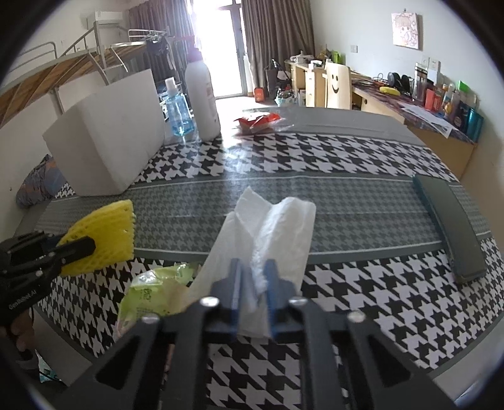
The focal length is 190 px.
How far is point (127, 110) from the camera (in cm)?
22.2
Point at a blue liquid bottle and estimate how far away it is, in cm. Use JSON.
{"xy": [179, 115], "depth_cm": 34.1}
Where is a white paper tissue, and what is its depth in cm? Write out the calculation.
Pixel: (261, 231)
Edge pixels: (217, 237), (302, 281)
Apparent span = √((302 - 217)² + (281 - 237)²) = 96 px
Real span ≈ 6.7 cm
Distance from the camera = focal length × real span / apparent span = 190 × 6.7 / 96 = 13.3 cm
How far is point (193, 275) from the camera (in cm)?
13.7
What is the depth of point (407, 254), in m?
0.139
